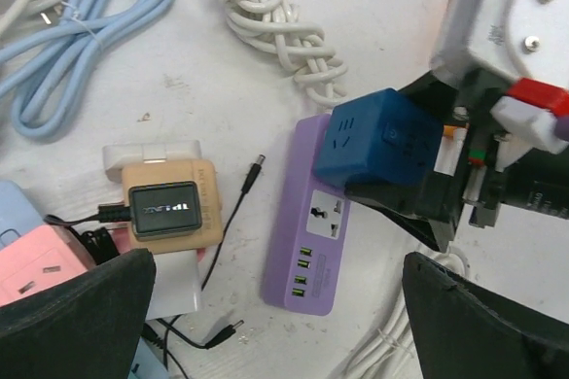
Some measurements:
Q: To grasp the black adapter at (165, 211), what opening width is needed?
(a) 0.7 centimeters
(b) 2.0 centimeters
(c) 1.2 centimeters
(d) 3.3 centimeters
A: d
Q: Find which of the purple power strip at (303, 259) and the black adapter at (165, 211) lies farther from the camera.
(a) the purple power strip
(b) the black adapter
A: a
